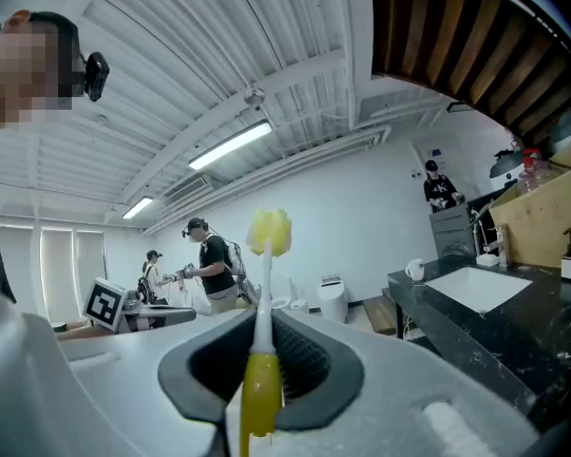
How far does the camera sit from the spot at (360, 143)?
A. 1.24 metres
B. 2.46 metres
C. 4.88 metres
B. 2.46 metres
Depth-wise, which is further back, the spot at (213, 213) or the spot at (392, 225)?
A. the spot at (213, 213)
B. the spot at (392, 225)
A. the spot at (213, 213)
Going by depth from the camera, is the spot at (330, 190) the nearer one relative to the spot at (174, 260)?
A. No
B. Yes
B. Yes
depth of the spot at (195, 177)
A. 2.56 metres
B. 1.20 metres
A. 2.56 metres
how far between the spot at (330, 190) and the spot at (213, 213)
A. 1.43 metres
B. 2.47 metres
B. 2.47 metres
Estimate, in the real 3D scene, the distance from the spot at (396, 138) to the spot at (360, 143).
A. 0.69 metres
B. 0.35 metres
A. 0.69 metres
